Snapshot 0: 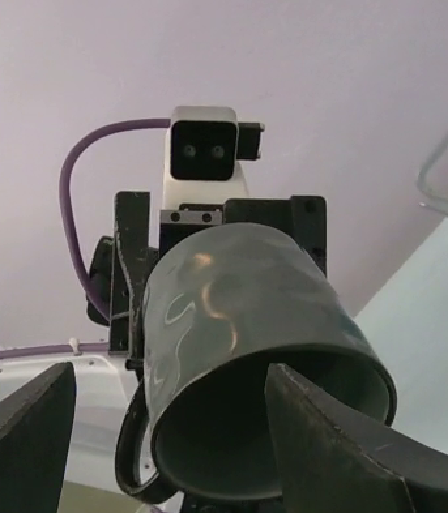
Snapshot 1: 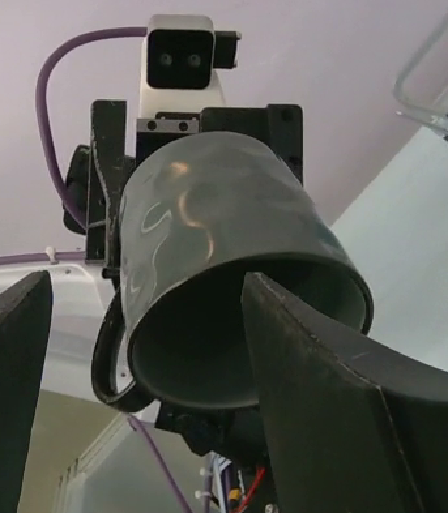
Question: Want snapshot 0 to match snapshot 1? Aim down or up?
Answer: down

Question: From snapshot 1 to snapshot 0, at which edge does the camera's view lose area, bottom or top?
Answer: bottom

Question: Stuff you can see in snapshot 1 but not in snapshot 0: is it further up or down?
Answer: down

